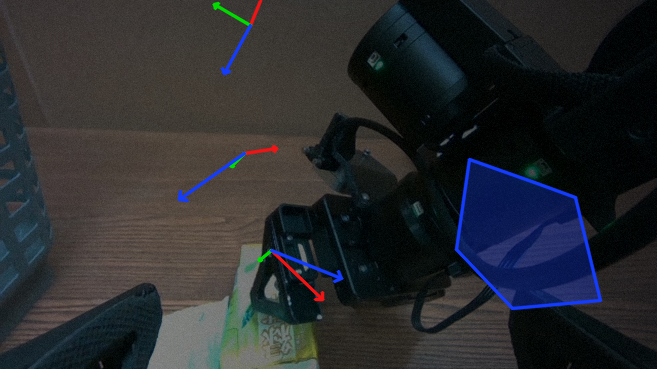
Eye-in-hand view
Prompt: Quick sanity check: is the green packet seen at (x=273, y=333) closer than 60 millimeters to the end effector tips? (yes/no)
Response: no

